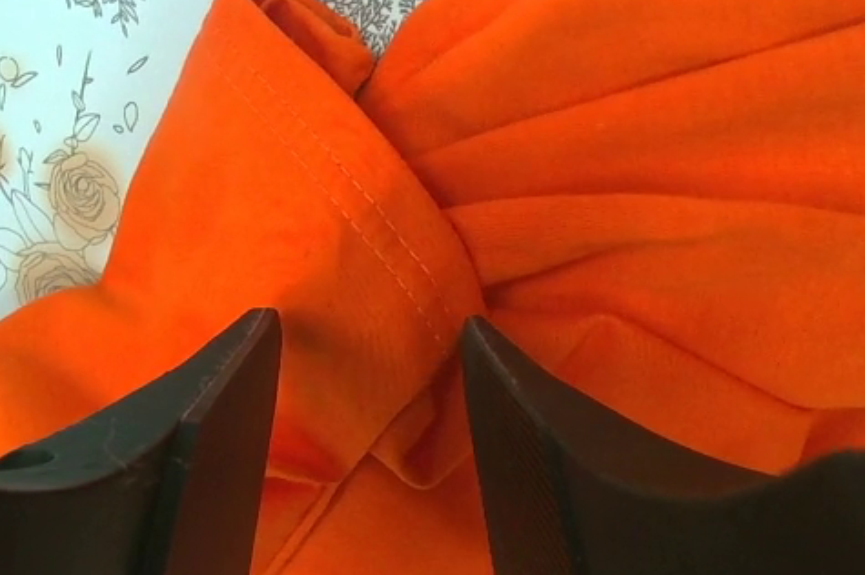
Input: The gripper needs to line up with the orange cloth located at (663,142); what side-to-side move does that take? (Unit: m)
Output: right by 0.06 meters
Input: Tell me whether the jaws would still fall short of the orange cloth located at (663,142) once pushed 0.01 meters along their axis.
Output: yes
